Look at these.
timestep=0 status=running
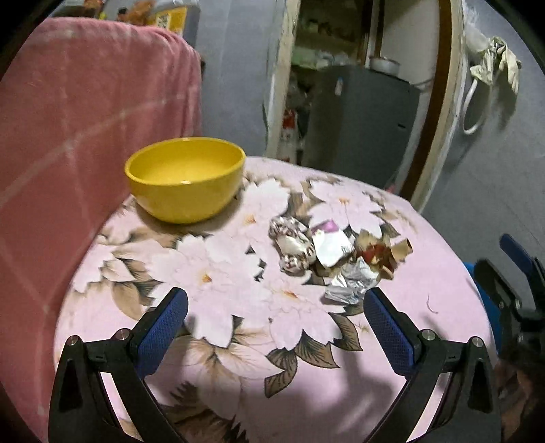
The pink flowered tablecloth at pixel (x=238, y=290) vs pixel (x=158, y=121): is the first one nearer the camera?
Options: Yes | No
Yes
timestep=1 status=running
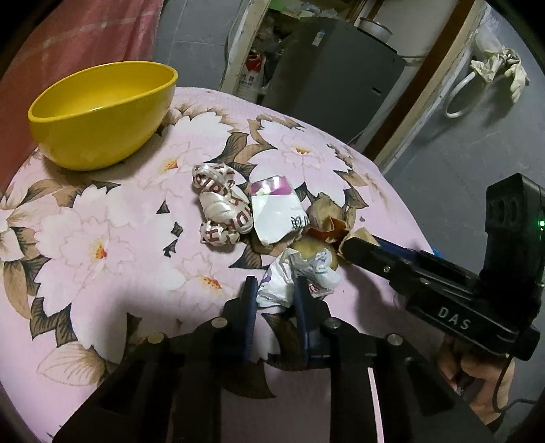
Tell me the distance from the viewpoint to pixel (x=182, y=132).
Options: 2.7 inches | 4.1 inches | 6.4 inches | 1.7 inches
6.4 inches
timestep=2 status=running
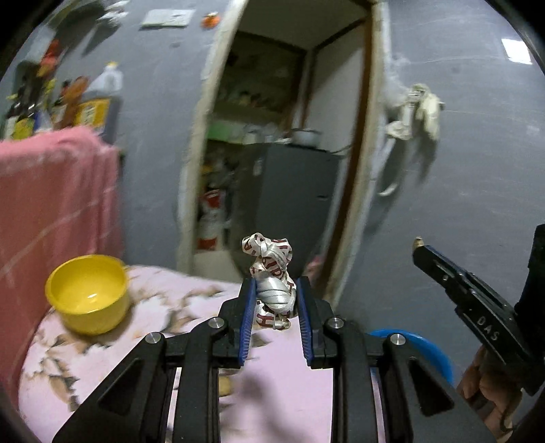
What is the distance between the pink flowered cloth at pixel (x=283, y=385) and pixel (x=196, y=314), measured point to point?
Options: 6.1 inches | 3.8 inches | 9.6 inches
6.1 inches
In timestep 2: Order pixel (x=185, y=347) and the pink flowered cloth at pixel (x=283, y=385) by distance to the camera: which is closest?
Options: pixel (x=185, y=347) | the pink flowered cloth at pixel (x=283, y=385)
pixel (x=185, y=347)
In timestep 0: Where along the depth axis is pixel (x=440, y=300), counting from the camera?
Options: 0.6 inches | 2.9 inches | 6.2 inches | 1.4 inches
6.2 inches
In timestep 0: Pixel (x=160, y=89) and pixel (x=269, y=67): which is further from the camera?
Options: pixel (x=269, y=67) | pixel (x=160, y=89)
pixel (x=269, y=67)
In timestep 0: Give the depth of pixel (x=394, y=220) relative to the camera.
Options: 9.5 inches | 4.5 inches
9.5 inches
